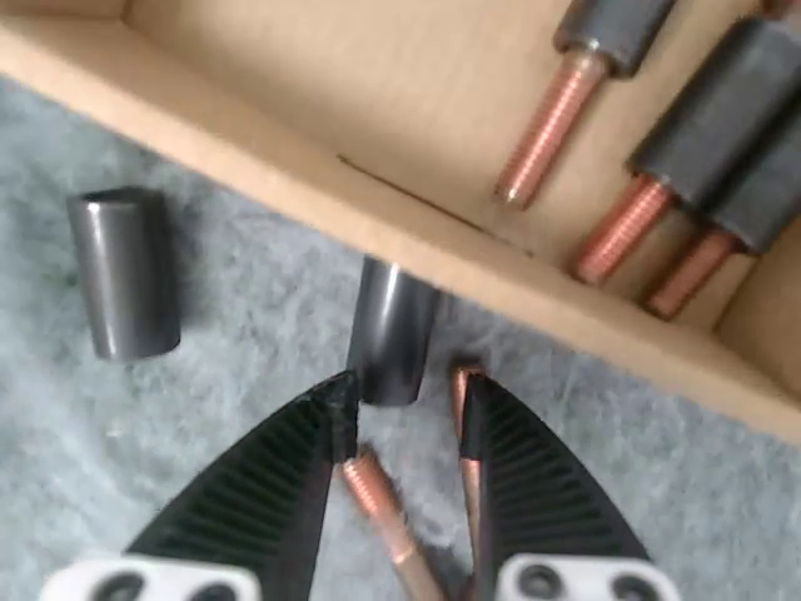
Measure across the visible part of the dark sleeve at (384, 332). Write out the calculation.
Real size ≈ 1.9 cm
Edges: (351, 327), (429, 340)
Apparent size = √((429 - 351)² + (340 - 327)²) = 79 px
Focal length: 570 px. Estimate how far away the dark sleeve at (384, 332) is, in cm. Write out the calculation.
Depth = focal length · real size / apparent size = 570 · 1.9 / 79 = 13.7 cm
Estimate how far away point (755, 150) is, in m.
0.124
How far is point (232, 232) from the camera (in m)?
0.138
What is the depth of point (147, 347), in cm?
13.2
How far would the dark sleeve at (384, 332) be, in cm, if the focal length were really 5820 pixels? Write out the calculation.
Depth = focal length · real size / apparent size = 5820 · 1.9 / 79 = 140.0 cm
